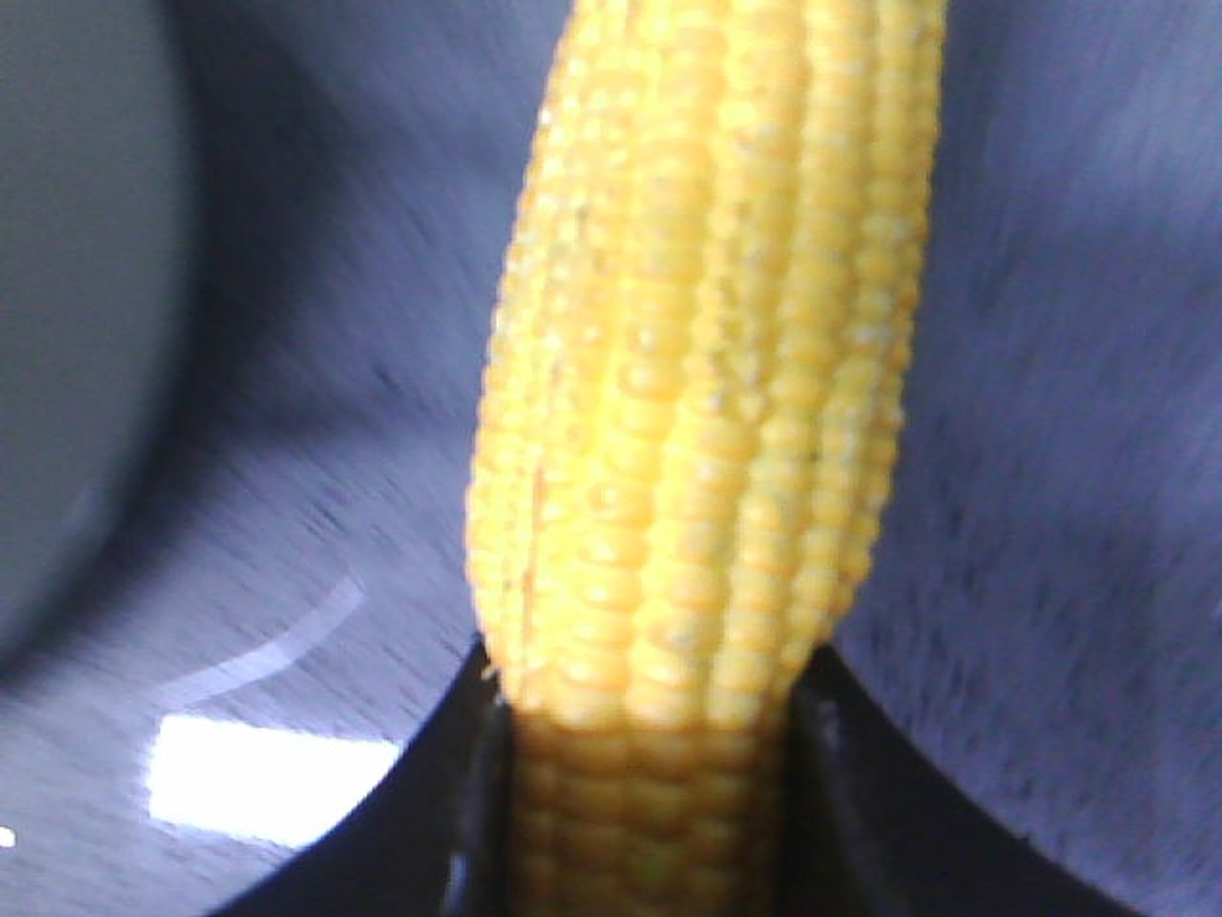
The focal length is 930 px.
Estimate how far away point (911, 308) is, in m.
0.10
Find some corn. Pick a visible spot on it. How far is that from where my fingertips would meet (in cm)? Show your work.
Where the fingertips would meet: at (624, 692), depth ≈ 11.7 cm
Corn: at (701, 325), depth ≈ 9.1 cm
Ahead = object depth − fingertip depth = 9.1 − 11.7 = -2.6 cm
Right of the fingertips ≈ 0.7 cm
Down from the fingertips ≈ -4.3 cm
Total distance = √(ahead² + right² + down²) = √((-2.6)² + 0.7² + (-4.3)²) = 5.1 cm
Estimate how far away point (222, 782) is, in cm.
20.2
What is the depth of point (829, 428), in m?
0.09
